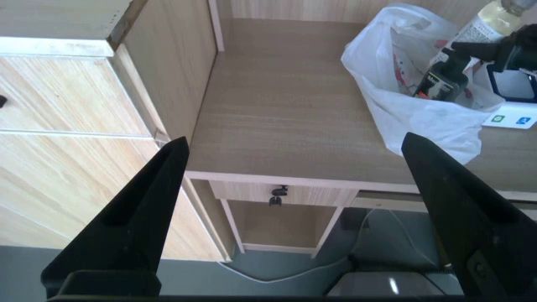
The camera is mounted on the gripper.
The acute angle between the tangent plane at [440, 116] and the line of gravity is 25°.
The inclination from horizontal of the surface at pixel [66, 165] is 90°.
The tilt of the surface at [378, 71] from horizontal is 24°.
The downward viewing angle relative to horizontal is 55°.
